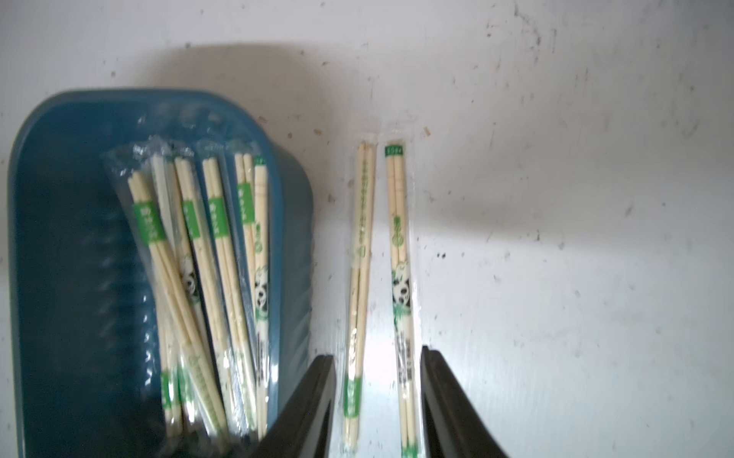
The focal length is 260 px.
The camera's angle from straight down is 11 degrees.
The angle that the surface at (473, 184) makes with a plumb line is 90 degrees.
